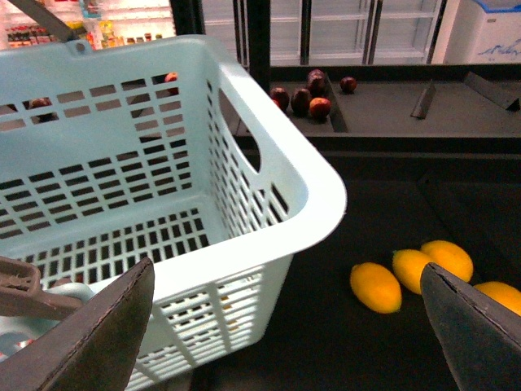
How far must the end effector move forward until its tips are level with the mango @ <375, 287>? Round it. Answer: 27 cm.
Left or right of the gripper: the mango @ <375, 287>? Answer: Going by the photo, right.
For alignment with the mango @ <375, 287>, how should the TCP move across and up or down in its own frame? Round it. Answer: Move 16 cm right and 28 cm down.
